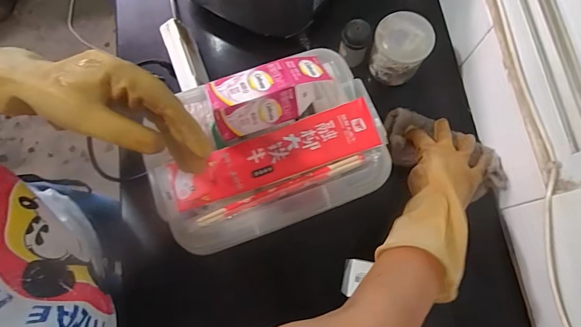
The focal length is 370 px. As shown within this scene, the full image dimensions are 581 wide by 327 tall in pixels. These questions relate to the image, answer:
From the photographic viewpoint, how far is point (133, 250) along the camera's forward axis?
2.612 ft

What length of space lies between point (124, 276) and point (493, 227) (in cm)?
72.6

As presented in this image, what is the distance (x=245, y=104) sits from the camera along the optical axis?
1.308 ft

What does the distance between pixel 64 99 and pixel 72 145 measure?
60.22 inches

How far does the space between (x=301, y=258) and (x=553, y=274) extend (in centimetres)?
45.0

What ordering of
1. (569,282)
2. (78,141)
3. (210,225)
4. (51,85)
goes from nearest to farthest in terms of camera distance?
(51,85) < (210,225) < (569,282) < (78,141)

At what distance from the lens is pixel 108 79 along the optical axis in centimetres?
29.0

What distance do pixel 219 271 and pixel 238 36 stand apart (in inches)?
18.94

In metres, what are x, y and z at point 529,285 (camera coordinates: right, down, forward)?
(0.355, 0.181, 0.553)

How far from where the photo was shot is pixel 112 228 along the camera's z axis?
2.628 feet

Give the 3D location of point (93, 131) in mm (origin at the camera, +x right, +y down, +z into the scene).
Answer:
(-151, -25, 285)

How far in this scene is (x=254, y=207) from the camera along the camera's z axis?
0.415 m

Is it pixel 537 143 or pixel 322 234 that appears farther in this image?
pixel 322 234

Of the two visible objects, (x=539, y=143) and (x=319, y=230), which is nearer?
(x=539, y=143)

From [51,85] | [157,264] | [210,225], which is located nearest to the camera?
[51,85]

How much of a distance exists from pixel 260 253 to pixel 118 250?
298 millimetres

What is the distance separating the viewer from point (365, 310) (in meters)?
0.322

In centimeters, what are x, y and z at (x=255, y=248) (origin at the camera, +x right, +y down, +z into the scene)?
(-7.6, 18.6, 81.5)

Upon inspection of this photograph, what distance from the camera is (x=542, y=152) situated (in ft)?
1.603

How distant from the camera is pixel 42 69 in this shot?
0.955 feet

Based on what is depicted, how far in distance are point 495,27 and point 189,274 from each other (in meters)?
0.722

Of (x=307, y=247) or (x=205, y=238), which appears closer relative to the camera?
(x=205, y=238)

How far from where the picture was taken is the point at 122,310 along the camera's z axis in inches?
29.13
